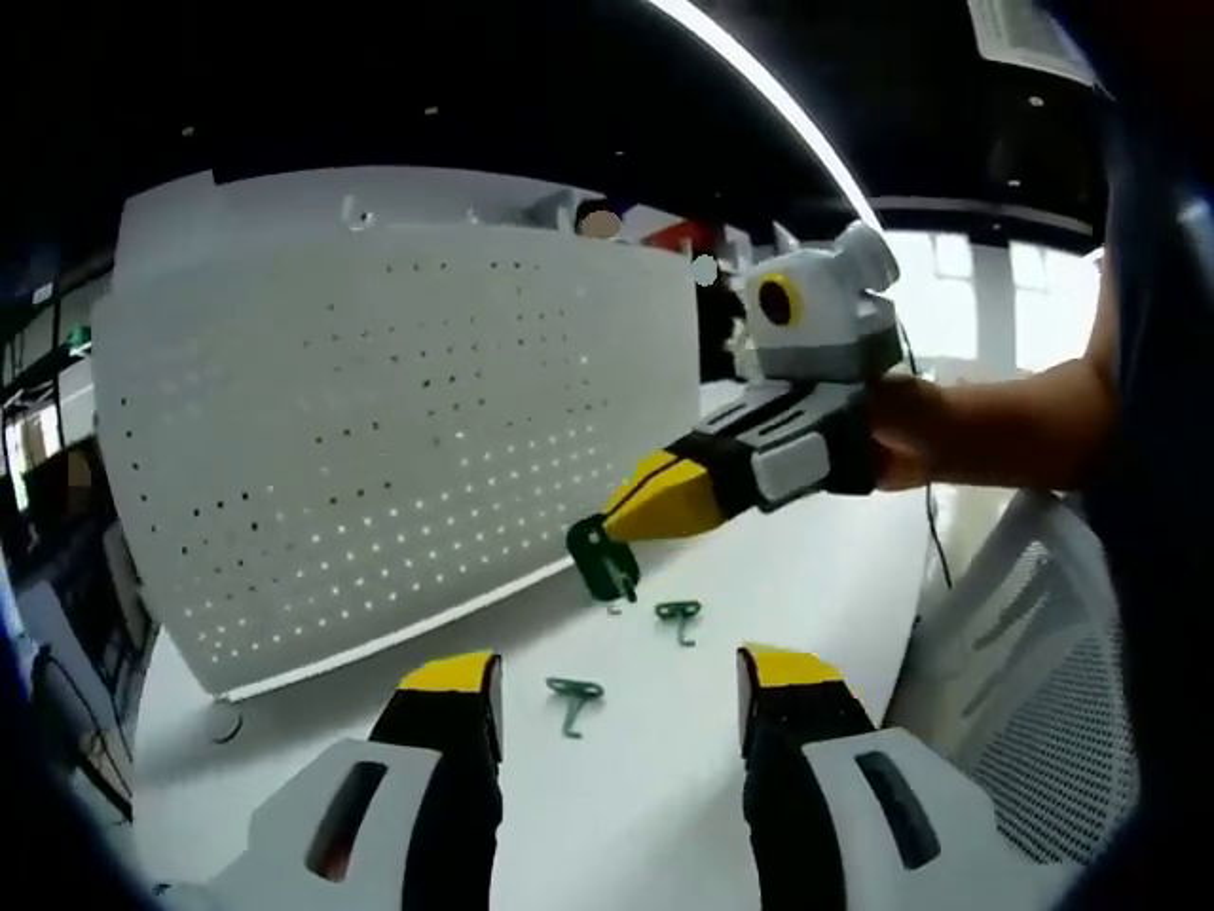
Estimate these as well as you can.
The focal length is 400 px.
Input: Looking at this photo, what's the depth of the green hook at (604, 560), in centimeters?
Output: Estimated at 17.1 centimeters.
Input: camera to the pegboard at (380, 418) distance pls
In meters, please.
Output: That's 0.294 meters.
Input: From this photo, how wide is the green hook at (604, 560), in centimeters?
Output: I'd put it at 2.4 centimeters.
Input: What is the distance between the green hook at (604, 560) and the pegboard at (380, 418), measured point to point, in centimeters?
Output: About 24.0 centimeters.
